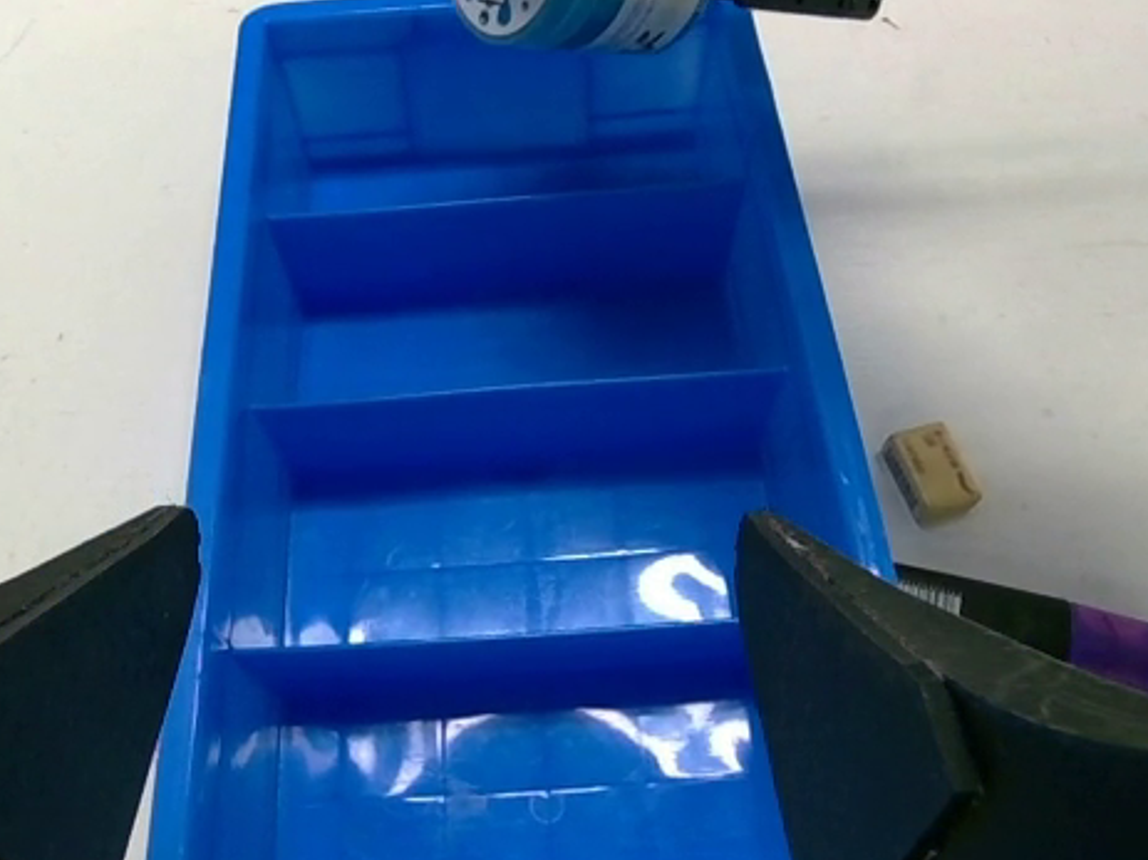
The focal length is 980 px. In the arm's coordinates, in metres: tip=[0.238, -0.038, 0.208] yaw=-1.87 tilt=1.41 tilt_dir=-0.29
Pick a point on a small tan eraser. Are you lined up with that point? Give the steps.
Small tan eraser: at (938, 484)
Going straight down, the gripper lands at: (499, 769)
Gap right in the picture ≈ 0.161 m
Gap up in the picture ≈ 0.097 m
Picture right, in the arm's axes = (cos(yaw), sin(yaw)) = (cos(-1.87), sin(-1.87)) = (-0.295, -0.956)
Picture up, in the arm's axes = (-sin(yaw), cos(yaw)) = (0.956, -0.295)
Move = gap right · picture right + gap up · picture up = 0.161 · (-0.295, -0.956) + 0.097 · (0.956, -0.295) = (0.045, -0.183) m
New position = tip + move = (0.238, -0.038) + (0.045, -0.183) = (0.283, -0.221) m
Length of the move = √(0.045² + (-0.183)²) = 0.188 m
Lined up (within 0.02 m)? 0.188 ≥ 0.02, so no
